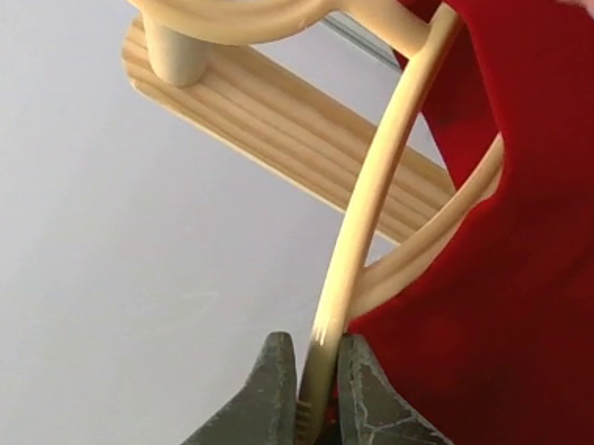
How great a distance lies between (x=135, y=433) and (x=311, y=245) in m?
0.27

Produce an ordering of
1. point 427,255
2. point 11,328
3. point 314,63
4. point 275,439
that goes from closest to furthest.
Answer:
point 275,439, point 427,255, point 11,328, point 314,63

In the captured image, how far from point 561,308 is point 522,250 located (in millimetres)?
20

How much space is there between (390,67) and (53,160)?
367 mm

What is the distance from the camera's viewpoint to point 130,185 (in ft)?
2.30

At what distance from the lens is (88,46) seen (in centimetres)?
69.4

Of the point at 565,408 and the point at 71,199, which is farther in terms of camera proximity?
the point at 71,199

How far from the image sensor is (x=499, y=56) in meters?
0.15

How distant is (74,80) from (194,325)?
10.81 inches

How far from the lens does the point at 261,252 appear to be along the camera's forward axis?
2.377 feet

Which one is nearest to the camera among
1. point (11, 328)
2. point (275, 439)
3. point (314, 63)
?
point (275, 439)

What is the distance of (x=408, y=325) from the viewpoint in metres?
0.15

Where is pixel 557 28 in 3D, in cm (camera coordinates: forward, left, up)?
(15.7, -6.1, 4.5)

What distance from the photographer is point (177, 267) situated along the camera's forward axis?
709 mm

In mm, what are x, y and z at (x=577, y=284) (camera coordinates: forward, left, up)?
(165, -70, -16)

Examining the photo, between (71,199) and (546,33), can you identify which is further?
(71,199)

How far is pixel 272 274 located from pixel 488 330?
0.57m

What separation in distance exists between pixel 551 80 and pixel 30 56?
630 millimetres

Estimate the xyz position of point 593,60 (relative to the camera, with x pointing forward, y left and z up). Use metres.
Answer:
(0.159, -0.070, 0.038)

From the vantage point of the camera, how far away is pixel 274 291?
2.388 ft

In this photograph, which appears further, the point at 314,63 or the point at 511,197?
the point at 314,63

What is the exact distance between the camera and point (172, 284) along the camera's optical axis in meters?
0.71

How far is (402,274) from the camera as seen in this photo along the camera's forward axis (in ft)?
0.50
